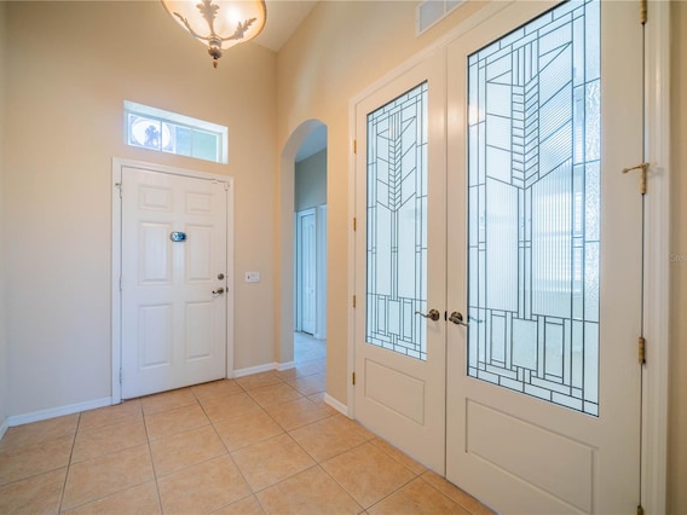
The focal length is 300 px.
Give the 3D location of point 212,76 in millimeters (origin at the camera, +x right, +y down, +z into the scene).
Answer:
(-1474, -2016, 3269)

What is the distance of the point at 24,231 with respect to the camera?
2310 millimetres

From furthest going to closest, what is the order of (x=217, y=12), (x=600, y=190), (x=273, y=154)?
(x=273, y=154)
(x=217, y=12)
(x=600, y=190)

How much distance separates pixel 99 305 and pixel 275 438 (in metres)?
1.99

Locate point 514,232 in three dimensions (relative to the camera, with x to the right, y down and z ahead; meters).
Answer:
(0.88, -0.13, 1.61)

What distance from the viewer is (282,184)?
3.70m

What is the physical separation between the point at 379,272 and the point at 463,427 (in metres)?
1.11

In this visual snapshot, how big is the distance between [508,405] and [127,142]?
370 centimetres

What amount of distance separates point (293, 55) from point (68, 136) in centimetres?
242

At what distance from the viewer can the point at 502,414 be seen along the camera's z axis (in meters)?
1.62

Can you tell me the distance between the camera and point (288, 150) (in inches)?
144

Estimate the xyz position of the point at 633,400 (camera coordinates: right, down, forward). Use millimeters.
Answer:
(1121, 558, 1240)

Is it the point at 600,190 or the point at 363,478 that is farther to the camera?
the point at 363,478

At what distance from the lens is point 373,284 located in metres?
2.39

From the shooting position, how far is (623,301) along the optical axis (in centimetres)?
127

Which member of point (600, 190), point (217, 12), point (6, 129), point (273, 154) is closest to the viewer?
point (600, 190)

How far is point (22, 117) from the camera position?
2.31 meters

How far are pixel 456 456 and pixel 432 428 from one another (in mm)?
186

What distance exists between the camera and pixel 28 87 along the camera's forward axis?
2.34 m

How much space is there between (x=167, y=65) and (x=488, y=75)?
308 centimetres

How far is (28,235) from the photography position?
232cm

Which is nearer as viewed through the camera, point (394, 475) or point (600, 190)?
point (600, 190)

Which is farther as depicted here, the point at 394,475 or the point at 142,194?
the point at 142,194
